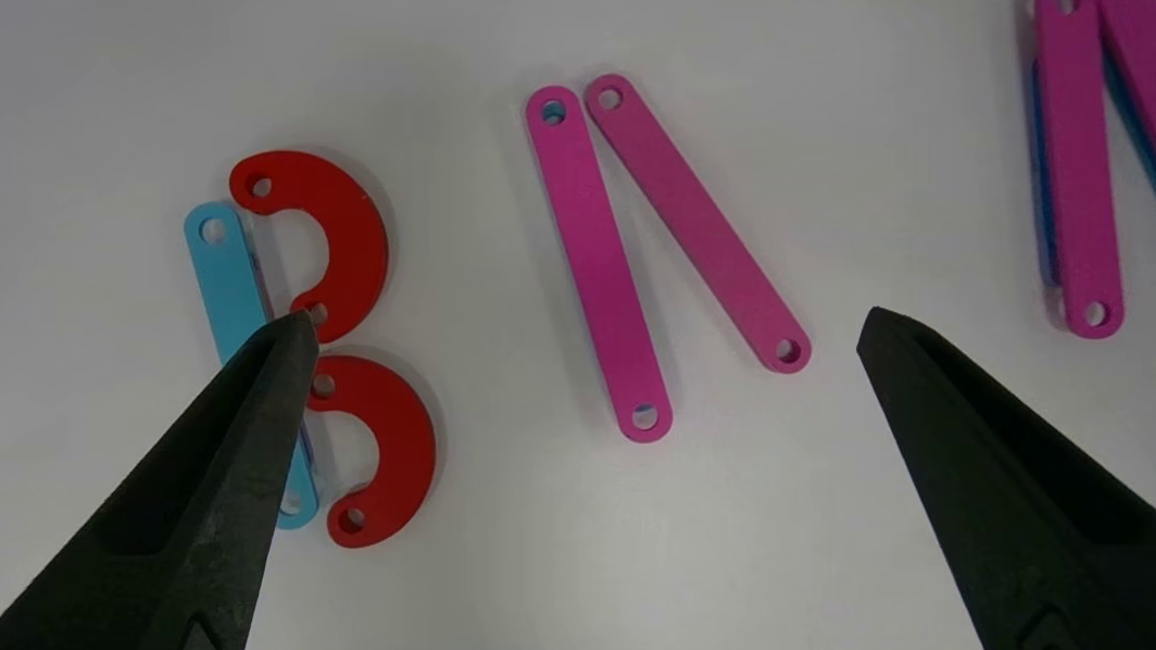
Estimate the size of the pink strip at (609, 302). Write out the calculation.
Actual size: about 13.3 cm
Endpoints: (545, 87), (651, 441)
Apparent size = sqrt((651 - 545)^2 + (441 - 87)^2) = 370 px
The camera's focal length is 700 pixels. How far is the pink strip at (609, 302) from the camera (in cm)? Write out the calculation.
Depth = focal length * actual size / apparent size = 700 * 13.3 / 370 = 25.2 cm
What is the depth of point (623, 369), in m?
0.254
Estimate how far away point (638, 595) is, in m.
0.266
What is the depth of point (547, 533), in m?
0.265
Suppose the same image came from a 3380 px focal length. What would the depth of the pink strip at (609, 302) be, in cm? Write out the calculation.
Depth = focal length * actual size / apparent size = 3380 * 13.3 / 370 = 121.5 cm
